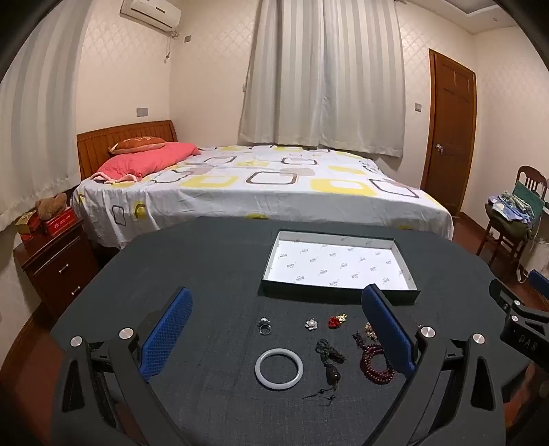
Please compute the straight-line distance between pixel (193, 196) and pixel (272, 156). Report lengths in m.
0.83 meters

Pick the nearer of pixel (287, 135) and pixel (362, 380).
Pixel (362, 380)

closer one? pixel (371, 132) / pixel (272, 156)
Pixel (272, 156)

